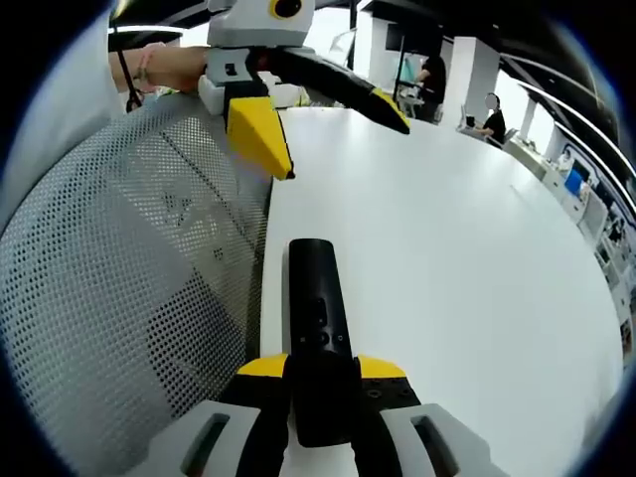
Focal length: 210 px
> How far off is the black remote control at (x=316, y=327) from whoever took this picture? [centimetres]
11.6 cm
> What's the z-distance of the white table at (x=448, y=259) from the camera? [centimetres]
18.6 cm
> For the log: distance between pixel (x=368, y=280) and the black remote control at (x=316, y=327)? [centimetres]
7.0 cm
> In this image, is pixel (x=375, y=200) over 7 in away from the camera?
yes
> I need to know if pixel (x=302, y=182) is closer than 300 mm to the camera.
yes
